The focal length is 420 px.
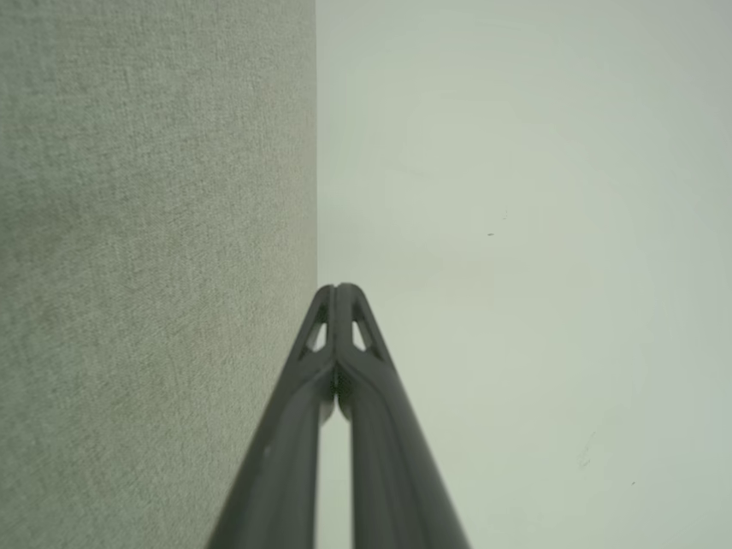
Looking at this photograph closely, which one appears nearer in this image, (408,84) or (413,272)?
(408,84)

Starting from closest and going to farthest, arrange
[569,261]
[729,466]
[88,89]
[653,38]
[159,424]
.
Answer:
1. [88,89]
2. [159,424]
3. [653,38]
4. [569,261]
5. [729,466]

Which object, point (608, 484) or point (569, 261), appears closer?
point (569, 261)

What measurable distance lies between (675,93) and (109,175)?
0.660 metres

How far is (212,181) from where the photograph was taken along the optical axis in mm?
175

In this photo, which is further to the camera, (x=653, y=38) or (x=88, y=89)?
(x=653, y=38)

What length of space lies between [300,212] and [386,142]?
297 millimetres

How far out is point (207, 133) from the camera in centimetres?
16.6

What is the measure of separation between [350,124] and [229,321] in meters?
0.422

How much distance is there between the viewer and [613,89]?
544 mm

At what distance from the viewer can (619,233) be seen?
62.0 cm

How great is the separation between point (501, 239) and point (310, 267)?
0.356 m

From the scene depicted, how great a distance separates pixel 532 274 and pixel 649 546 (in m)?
0.602

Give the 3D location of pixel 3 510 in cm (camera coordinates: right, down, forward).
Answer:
(-9.6, 6.3, 9.7)

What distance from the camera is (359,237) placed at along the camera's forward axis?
2.059 ft

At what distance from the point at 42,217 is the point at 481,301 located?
62.7cm

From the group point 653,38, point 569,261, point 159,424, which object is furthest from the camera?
point 569,261

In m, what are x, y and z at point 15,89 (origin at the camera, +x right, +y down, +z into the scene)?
(-0.080, -0.043, 0.088)

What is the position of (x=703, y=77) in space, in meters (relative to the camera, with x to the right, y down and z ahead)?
(0.416, -0.244, 0.538)

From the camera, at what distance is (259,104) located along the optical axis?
21.6cm

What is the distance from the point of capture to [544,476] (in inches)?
31.52

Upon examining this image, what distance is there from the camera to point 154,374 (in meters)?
0.149

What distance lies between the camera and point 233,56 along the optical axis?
0.183 metres
